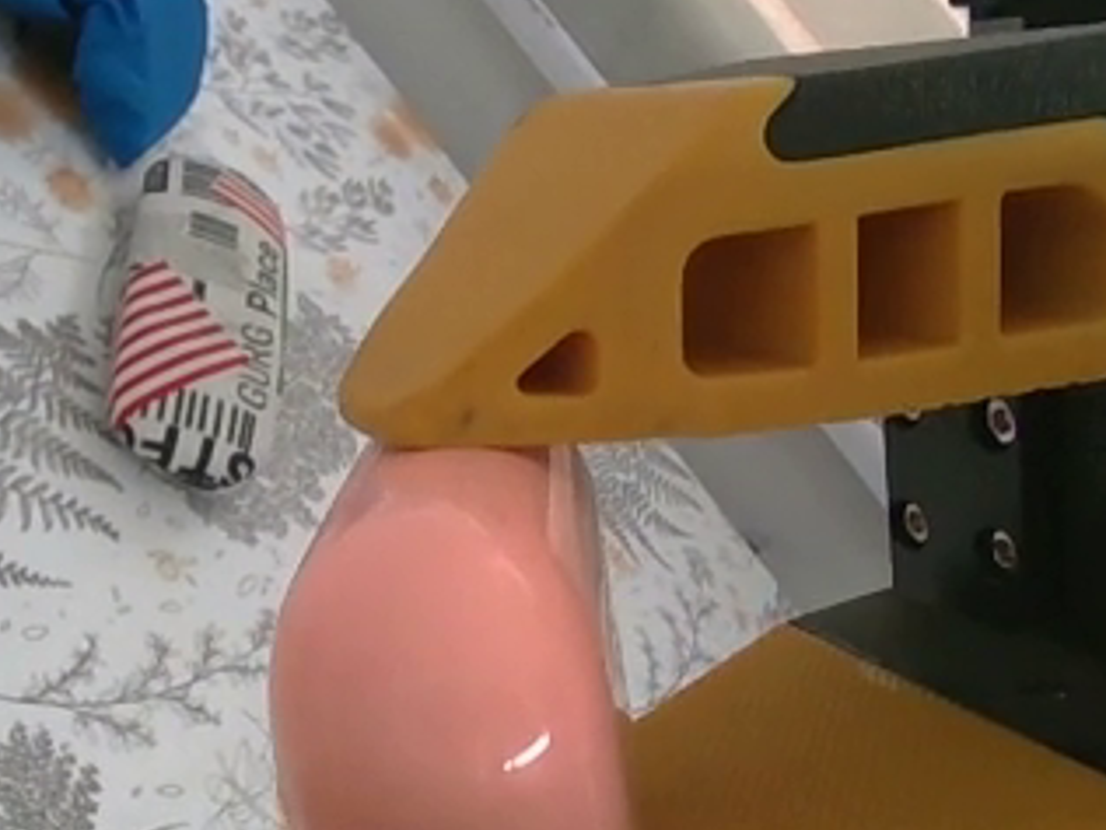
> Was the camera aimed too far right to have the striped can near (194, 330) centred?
yes
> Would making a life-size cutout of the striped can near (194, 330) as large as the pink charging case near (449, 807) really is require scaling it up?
no
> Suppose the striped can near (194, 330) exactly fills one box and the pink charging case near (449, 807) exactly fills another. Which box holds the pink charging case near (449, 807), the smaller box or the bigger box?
the smaller box
